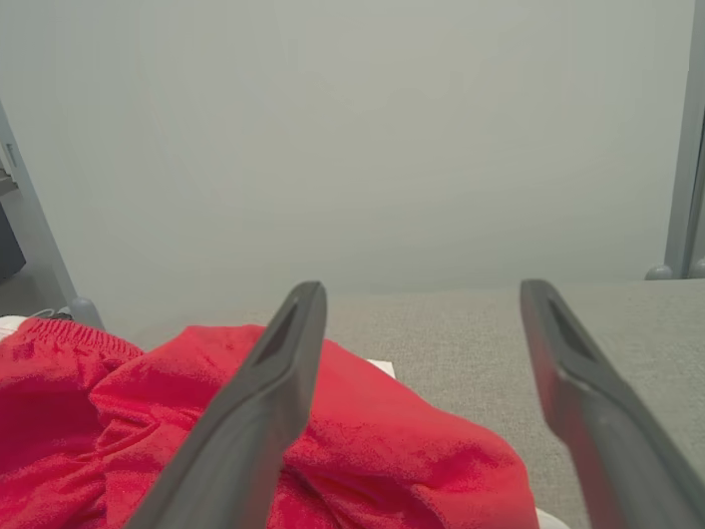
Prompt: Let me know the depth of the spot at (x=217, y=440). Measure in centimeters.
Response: 7.2 centimeters

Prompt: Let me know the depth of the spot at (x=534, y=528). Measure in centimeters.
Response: 17.7 centimeters

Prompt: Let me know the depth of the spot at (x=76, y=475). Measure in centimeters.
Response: 21.2 centimeters

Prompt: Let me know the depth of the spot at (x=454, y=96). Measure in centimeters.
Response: 62.4 centimeters

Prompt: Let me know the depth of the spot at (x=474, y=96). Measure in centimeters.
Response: 61.9 centimeters

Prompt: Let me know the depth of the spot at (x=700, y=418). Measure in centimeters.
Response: 25.8 centimeters

